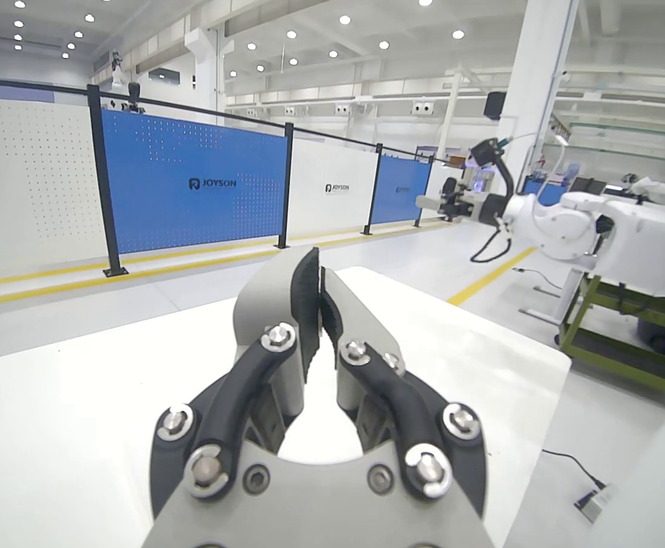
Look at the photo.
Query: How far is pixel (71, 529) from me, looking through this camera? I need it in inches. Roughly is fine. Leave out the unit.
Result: 9
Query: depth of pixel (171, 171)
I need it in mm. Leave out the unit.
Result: 1986
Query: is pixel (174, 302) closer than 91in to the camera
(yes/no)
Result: yes
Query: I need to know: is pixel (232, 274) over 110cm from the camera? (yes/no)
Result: yes
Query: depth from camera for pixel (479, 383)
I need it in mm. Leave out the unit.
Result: 492
